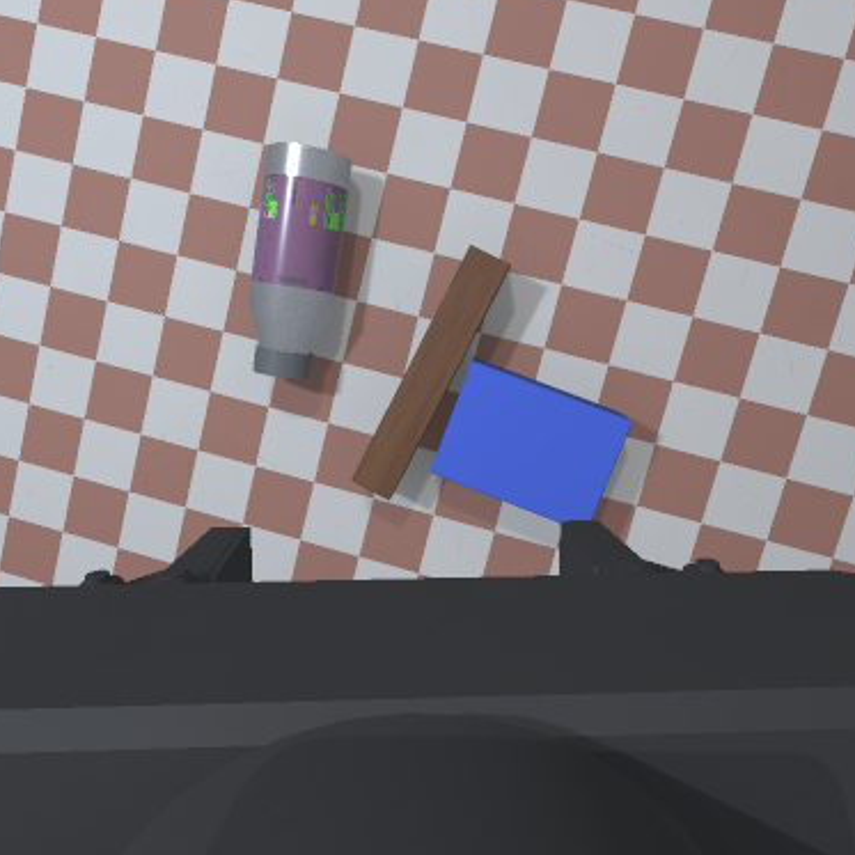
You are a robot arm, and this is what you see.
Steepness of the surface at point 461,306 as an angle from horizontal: 0°
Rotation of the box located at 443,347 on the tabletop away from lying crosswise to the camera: 63°
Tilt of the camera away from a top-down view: 11°
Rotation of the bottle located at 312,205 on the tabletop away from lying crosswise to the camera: 81°
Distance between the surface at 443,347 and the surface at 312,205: 94 millimetres
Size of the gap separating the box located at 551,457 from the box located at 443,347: 4 millimetres
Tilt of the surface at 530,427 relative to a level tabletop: 0°
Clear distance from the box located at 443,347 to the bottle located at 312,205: 45 millimetres
